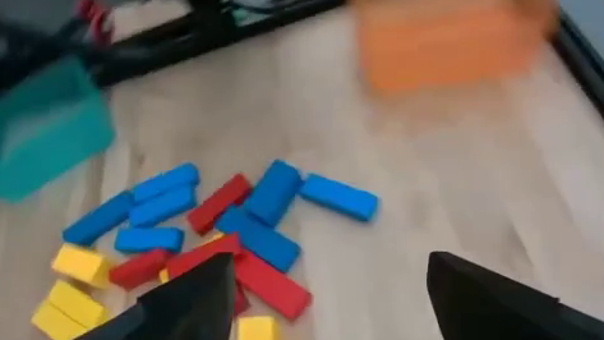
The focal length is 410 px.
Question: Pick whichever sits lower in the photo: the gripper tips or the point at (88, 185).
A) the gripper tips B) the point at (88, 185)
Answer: A

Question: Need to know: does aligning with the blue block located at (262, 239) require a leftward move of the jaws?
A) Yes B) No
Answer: A

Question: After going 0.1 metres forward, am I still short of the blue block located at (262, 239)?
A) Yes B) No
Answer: A

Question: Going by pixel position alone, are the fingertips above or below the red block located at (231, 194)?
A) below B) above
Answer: A

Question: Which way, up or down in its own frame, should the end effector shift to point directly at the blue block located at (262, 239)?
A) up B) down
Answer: B

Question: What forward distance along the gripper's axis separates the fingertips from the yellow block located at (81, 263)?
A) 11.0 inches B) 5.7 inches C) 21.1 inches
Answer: A

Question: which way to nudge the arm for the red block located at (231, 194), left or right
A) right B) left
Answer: B

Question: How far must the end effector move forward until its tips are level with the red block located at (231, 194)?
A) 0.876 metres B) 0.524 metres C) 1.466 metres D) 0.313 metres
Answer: D

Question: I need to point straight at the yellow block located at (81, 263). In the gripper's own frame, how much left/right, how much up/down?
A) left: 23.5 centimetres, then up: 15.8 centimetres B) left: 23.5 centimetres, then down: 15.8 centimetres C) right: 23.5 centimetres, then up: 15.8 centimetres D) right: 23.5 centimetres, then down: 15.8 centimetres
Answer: B

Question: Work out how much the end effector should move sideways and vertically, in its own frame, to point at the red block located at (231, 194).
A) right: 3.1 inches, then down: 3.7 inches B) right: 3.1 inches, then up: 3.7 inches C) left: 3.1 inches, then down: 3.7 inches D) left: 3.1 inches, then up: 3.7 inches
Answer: C

